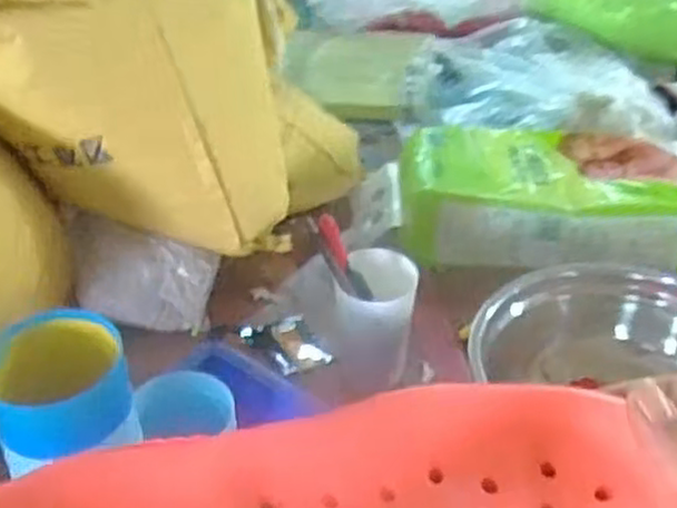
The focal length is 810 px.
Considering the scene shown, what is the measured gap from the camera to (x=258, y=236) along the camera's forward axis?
0.701 metres

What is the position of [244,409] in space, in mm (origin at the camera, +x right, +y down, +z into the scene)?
(-60, 99, 512)

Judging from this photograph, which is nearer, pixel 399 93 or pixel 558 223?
pixel 558 223

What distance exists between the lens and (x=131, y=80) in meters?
0.610

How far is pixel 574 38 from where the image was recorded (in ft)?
3.760

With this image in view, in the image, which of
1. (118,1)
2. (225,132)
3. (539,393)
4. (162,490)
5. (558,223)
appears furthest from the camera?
(558,223)

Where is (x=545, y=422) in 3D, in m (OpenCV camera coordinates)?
(0.084, 0.069, 0.327)

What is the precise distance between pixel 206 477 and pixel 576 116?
76.1 centimetres

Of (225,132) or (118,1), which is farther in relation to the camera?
(225,132)

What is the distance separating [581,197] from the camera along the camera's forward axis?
2.476ft

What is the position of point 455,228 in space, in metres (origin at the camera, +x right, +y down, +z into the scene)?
(0.109, -0.023, 0.750)

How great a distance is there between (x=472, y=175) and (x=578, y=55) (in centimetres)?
44.9

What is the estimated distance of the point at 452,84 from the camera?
1034 mm

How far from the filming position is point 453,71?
105.8cm

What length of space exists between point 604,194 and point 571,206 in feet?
0.115

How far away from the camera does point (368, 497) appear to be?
0.294 m

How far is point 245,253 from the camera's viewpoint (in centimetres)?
69.6

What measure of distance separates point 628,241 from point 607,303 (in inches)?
7.05

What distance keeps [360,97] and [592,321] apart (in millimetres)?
543

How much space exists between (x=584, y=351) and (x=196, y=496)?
0.390 meters

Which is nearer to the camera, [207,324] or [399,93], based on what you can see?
[207,324]

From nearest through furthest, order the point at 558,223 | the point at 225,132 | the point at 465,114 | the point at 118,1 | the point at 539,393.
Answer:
1. the point at 539,393
2. the point at 118,1
3. the point at 225,132
4. the point at 558,223
5. the point at 465,114

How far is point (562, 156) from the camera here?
32.17 inches
